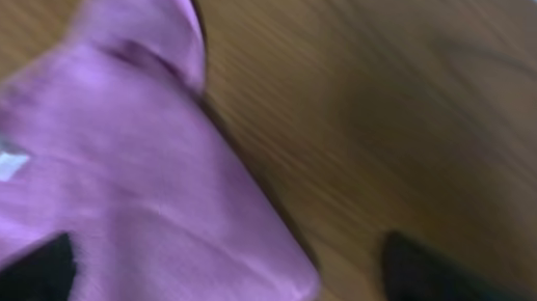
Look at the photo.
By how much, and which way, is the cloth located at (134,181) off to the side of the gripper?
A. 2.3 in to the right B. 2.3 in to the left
B. 2.3 in to the left

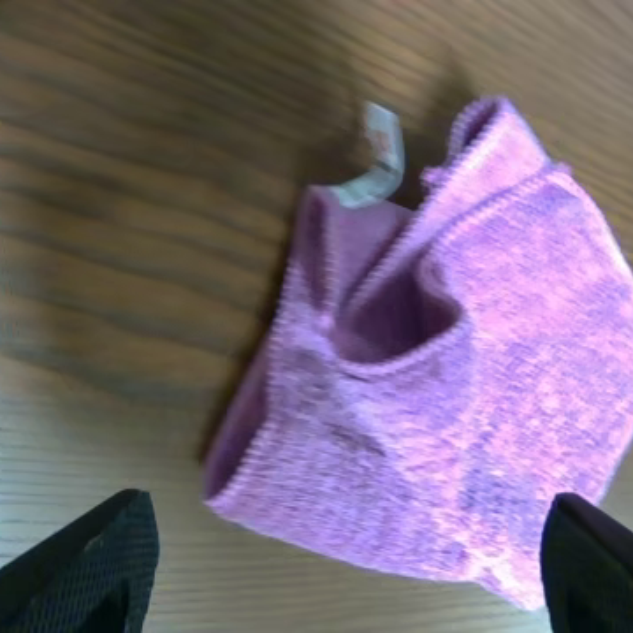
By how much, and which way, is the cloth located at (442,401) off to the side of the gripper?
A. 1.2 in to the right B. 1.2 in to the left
A. 1.2 in to the right

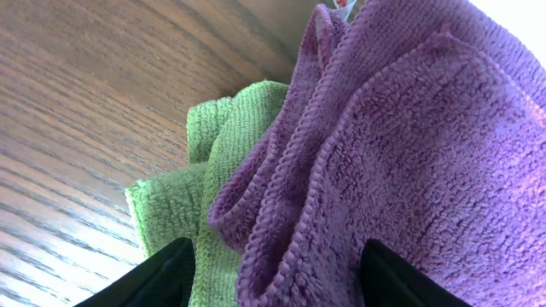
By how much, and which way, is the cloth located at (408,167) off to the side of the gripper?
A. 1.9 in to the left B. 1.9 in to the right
B. 1.9 in to the right

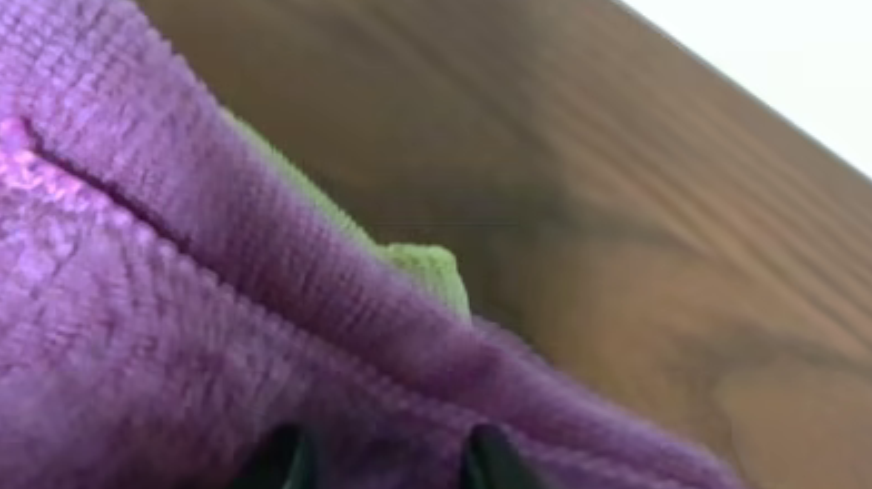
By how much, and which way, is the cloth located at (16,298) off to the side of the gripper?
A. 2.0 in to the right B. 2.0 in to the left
B. 2.0 in to the left

